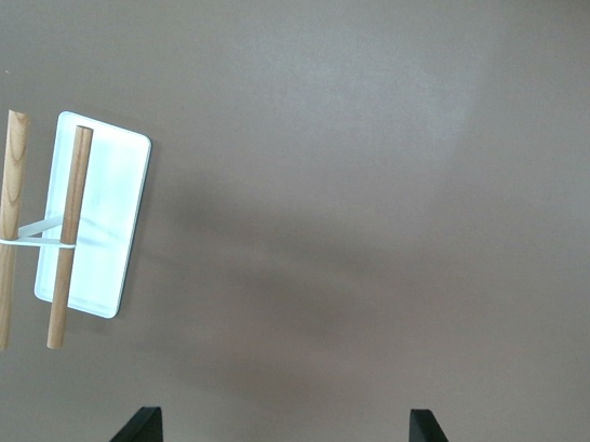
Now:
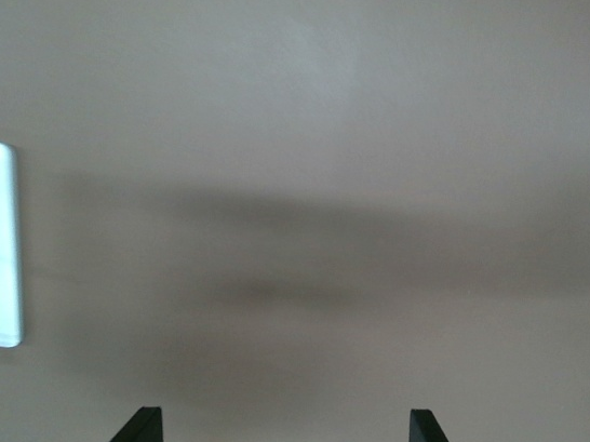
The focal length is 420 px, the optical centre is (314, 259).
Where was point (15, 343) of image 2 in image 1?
[111, 315]
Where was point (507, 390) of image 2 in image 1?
[549, 430]
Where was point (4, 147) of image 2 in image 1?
[146, 140]
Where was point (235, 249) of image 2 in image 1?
[328, 260]
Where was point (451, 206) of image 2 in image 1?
[529, 252]
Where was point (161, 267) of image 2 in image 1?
[258, 267]
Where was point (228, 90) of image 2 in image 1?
[353, 120]
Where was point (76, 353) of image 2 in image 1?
[162, 334]
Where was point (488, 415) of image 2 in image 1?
out of view
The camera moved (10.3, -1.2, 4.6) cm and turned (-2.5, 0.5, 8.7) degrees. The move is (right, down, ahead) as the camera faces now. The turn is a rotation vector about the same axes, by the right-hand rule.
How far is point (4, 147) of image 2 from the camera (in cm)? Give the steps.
Same point in image 1: (146, 140)
Lens distortion: small
With the camera's turn undone = (146, 140) rotated by (2.5, -0.5, -8.7) degrees = (122, 147)
Parallax in x = 122 - 4 = 118 px
Pixels from centre = 122 - 314 = -192 px
Depth = (focal length * move right - pixels from centre * move ahead) / parallax = (420 * 10.3 - (-192) * 4.6) / 118 = (4326 - (-883.2)) / 118 = 5209.2 / 118 = 44.1 cm
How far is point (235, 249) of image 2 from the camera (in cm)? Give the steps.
Same point in image 1: (328, 260)
Lens distortion: small
With the camera's turn undone = (328, 260) rotated by (2.5, -0.5, -8.7) degrees = (323, 240)
Parallax in x = 323 - 235 = 88 px
Pixels from centre = 323 - 314 = 9 px
Depth = (focal length * move right - pixels from centre * move ahead) / parallax = (420 * 10.3 - 9 * 4.6) / 88 = (4326 - 41.4) / 88 = 4284.6 / 88 = 48.7 cm
